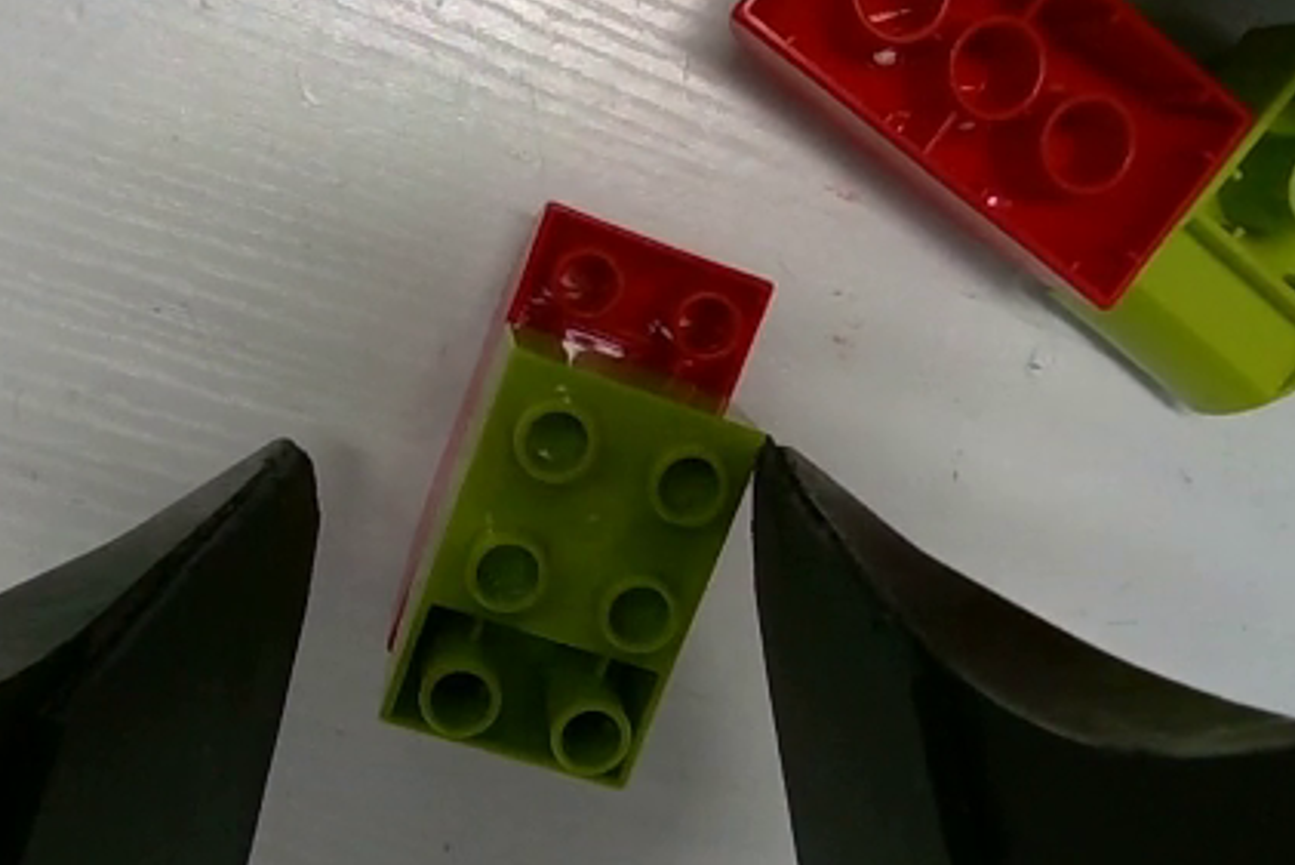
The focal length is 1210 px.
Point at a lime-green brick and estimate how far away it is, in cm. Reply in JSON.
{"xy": [570, 567], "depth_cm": 13.9}
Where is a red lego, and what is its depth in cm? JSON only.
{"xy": [945, 29], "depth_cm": 15.3}
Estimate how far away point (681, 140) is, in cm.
17.1
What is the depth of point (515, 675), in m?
0.143
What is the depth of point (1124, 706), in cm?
7.3
